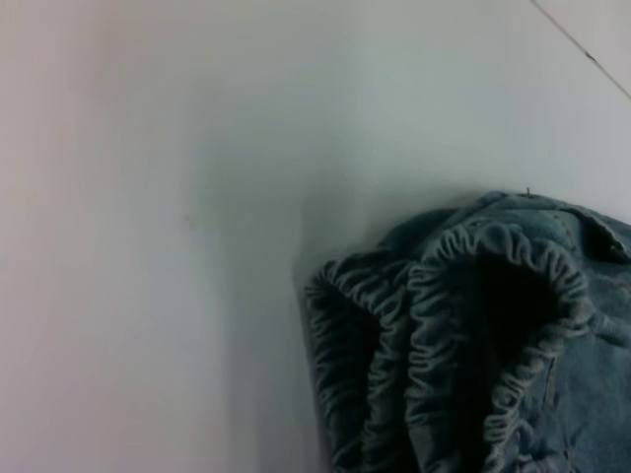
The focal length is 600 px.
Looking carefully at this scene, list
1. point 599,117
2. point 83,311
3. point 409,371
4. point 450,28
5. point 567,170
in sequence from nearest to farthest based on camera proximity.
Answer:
point 83,311 → point 409,371 → point 450,28 → point 567,170 → point 599,117

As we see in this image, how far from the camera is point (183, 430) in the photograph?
0.545 feet

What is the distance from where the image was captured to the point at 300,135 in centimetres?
22.6

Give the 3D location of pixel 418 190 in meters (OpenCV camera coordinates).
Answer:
(0.050, -0.023, 0.271)

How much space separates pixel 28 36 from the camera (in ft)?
0.529

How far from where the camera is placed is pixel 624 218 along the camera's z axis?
45.1cm

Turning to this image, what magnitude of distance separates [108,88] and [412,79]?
0.161 meters

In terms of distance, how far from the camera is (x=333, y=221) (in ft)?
0.747

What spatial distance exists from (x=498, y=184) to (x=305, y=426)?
0.622 feet

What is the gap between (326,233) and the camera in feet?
0.734

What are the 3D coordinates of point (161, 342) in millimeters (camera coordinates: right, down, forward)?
(-41, 28, 167)

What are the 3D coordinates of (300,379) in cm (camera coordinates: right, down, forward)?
(-0.3, 4.6, 19.8)

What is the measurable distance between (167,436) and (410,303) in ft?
0.272

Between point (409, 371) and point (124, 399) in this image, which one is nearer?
point (124, 399)

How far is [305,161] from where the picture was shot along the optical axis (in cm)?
22.4

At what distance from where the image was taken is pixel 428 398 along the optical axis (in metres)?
0.184

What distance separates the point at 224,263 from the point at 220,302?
0.012 meters

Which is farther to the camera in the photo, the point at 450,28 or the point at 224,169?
the point at 450,28

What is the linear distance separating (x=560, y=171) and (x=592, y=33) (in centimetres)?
17.9

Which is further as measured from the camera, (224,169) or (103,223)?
(224,169)

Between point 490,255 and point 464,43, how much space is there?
19.0cm

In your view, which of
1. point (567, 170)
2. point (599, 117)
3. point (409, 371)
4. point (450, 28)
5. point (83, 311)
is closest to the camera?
point (83, 311)

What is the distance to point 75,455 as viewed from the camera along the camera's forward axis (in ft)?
0.477
